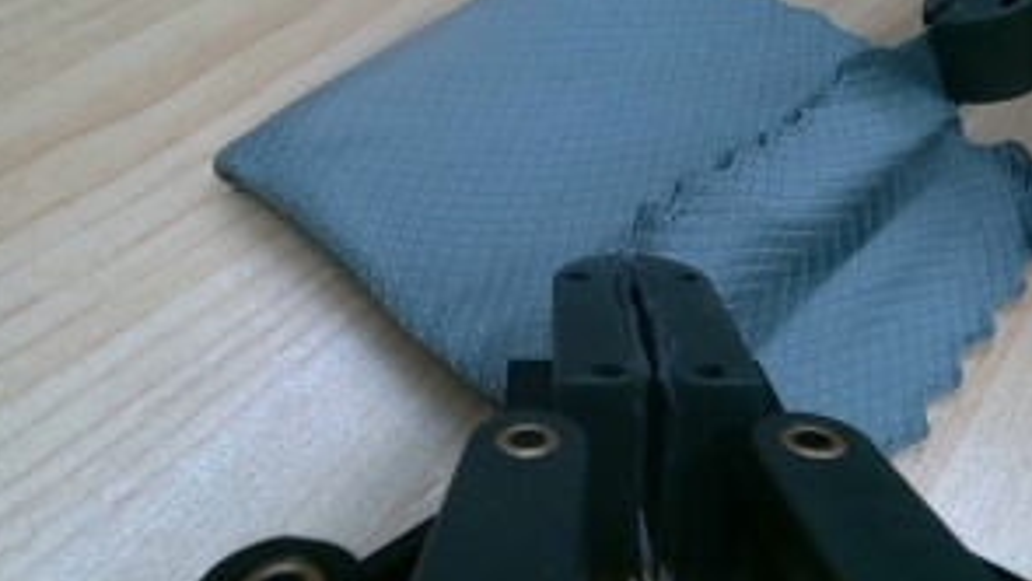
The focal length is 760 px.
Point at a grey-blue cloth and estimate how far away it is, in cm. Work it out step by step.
Position in the image: (634, 110)
Edges: (368, 60), (975, 340)
Apparent size = √((975 - 368)² + (340 - 60)²) = 668 px
Physical size ≈ 12.8 cm
Distance = focal length × physical size / apparent size = 760 × 12.8 / 668 = 14.6 cm
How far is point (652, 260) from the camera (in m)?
0.103
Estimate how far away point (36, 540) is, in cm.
10.8
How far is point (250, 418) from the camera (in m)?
0.120
